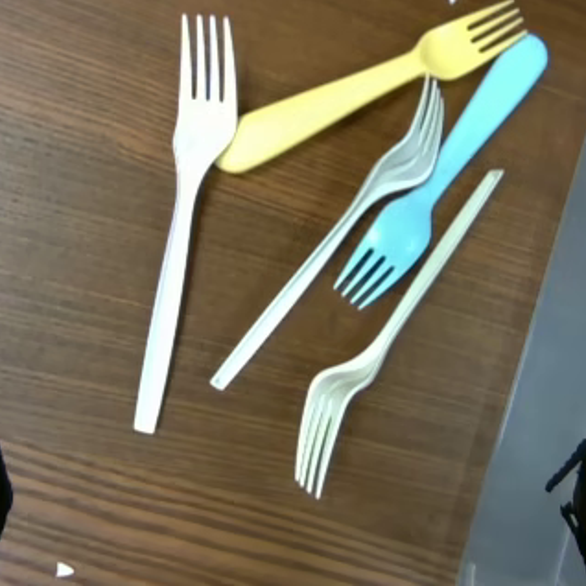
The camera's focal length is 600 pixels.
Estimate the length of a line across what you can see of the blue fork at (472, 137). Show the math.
True span ≈ 15.5 cm
Endpoints: (350, 301), (543, 44)
Span in the image = √((543 - 350)² + (301 - 44)²) = 321 px
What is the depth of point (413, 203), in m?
0.265
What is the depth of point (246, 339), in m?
0.253
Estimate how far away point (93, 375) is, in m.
0.240
